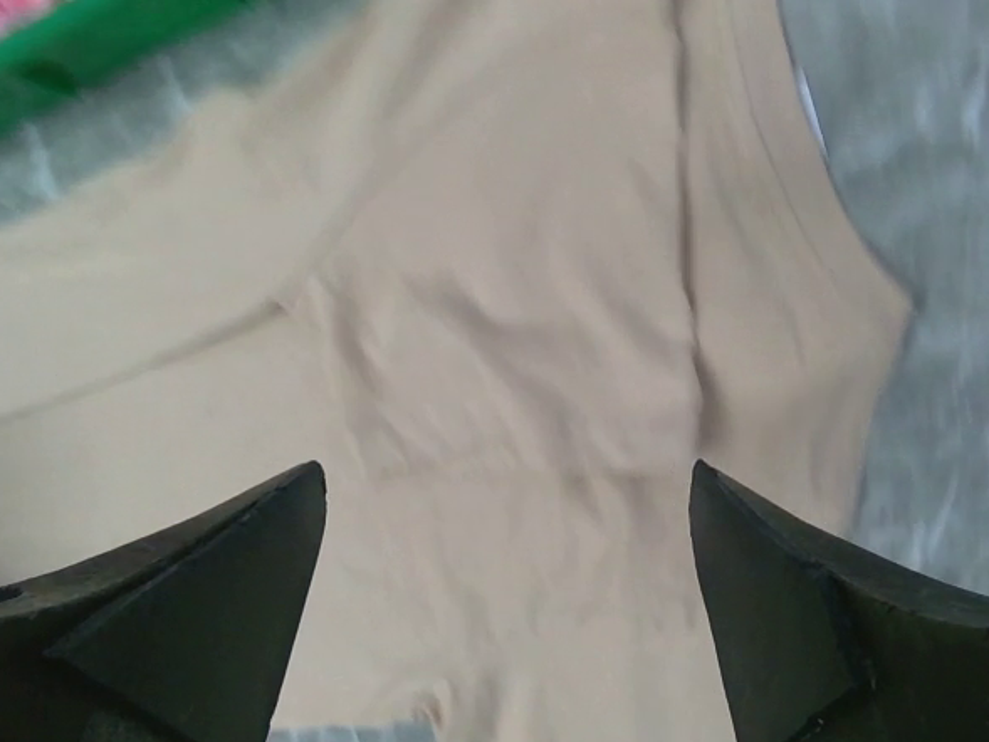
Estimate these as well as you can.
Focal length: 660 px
To slide the green tray at (68, 51) toward the centre of the photo, which side of it should you push on, left or right?
a. right
b. left
=> b. left
After mirroring the image top-to-bottom, is the green tray at (68, 51) on the left or right side?
a. right
b. left
=> b. left
